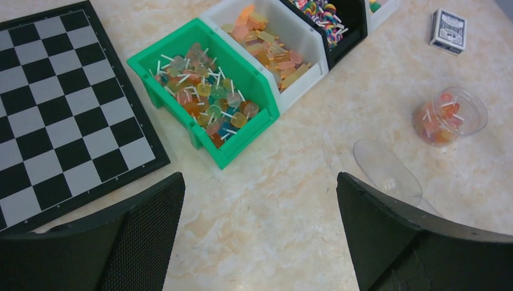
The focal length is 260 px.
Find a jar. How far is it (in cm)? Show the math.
Position in the image: (451, 116)
Endpoints: (438, 94), (458, 136)
Size in pixels = √((458 - 438)² + (136 - 94)²) = 47 px
True size ≈ 7.2 cm
Depth = focal length · true size / size in pixels = 260 · 7.2 / 47 = 39.8 cm
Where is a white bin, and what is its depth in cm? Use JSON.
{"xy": [302, 39], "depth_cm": 41.2}
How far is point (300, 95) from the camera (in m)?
0.411
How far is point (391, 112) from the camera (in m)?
0.459
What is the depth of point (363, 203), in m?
0.111
